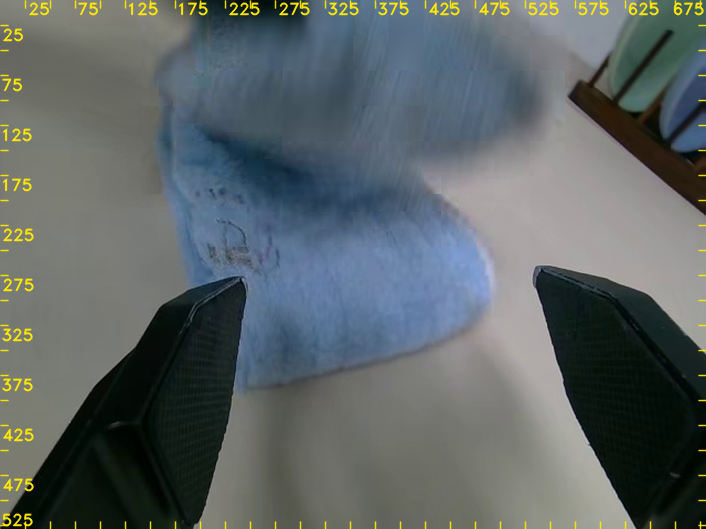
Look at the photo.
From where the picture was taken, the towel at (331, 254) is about 16.9 cm away.
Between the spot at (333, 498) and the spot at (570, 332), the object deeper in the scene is the spot at (333, 498).
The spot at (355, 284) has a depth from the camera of 16.4 cm.
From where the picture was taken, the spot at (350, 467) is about 13.1 cm away.
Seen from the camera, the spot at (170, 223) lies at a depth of 17.3 cm.
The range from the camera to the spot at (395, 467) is 13.5 cm.
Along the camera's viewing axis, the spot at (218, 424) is 8.1 cm out.
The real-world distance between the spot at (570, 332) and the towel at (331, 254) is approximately 9.7 cm.
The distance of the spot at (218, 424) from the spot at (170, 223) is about 11.3 cm.
